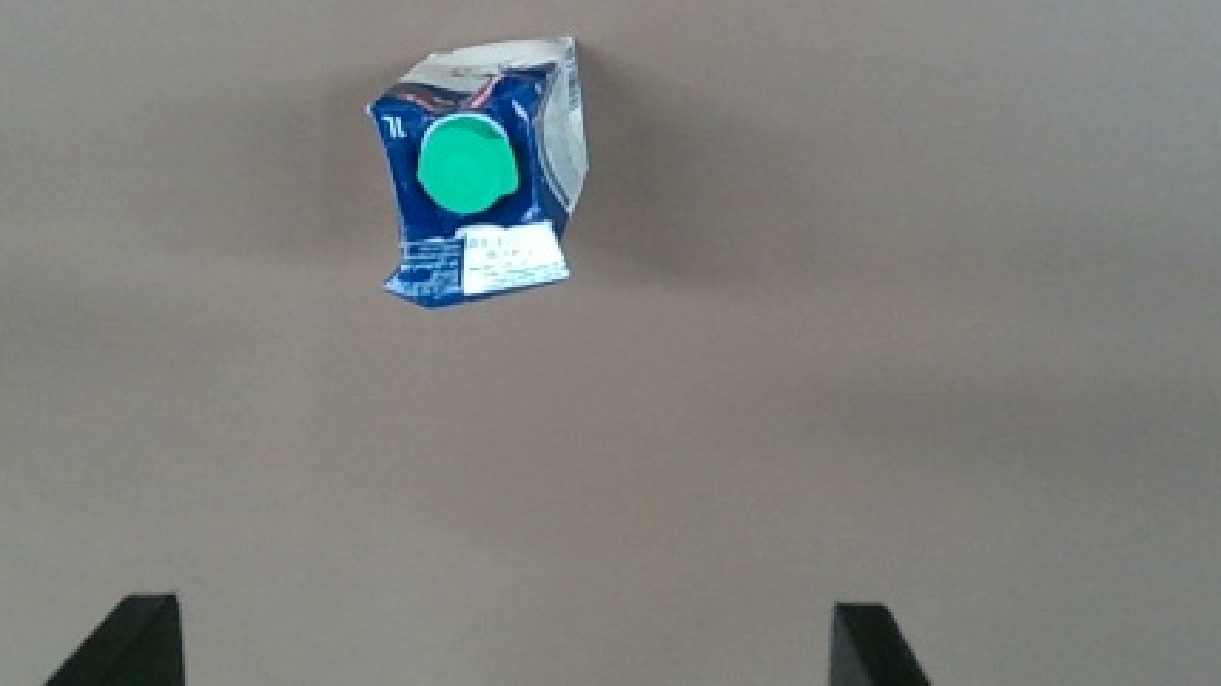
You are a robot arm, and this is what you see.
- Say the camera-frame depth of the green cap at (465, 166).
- 40 cm.
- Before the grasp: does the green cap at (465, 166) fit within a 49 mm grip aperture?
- Yes.
